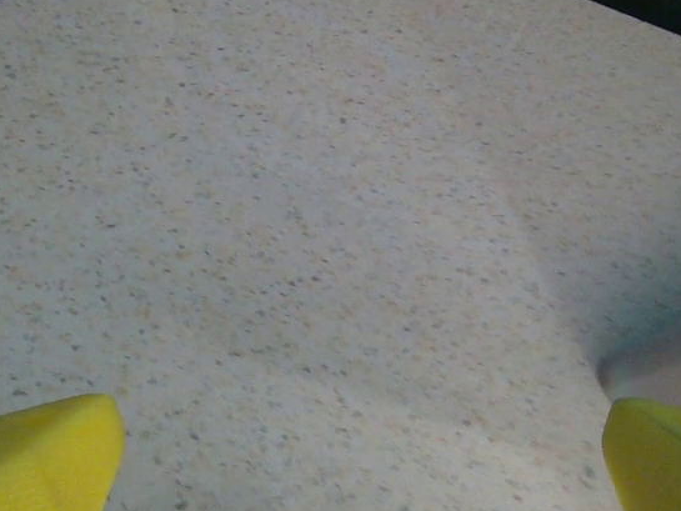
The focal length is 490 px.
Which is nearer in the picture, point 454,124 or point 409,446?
point 409,446

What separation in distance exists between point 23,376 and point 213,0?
0.265 meters

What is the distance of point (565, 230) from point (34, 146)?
0.308 m

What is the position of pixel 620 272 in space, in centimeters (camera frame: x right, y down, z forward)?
(17.1, 1.1, 29.1)

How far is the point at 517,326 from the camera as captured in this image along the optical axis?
0.857ft

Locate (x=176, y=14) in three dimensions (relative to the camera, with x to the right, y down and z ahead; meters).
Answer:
(-0.109, -0.161, 0.322)

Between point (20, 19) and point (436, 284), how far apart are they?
0.968 feet

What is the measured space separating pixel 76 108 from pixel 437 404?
0.252m

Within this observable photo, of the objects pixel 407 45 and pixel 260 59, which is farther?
pixel 407 45

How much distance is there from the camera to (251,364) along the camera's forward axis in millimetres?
227

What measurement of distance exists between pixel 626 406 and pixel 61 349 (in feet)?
0.709

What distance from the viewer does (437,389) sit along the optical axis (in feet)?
0.779

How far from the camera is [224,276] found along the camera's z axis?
24.4cm

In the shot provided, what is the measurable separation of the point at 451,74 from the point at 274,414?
262mm

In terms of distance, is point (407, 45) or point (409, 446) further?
point (407, 45)

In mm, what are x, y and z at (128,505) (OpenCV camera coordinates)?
(-83, 98, 193)

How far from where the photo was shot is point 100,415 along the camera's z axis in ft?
0.291

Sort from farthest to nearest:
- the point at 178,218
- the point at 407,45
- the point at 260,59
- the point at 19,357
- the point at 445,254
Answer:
the point at 407,45, the point at 260,59, the point at 445,254, the point at 178,218, the point at 19,357

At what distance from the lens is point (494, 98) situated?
0.342 m

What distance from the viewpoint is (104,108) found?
0.909 ft

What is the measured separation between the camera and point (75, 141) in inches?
10.37

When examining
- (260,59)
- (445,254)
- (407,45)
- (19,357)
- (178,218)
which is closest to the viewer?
(19,357)

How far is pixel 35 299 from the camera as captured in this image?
0.730 feet
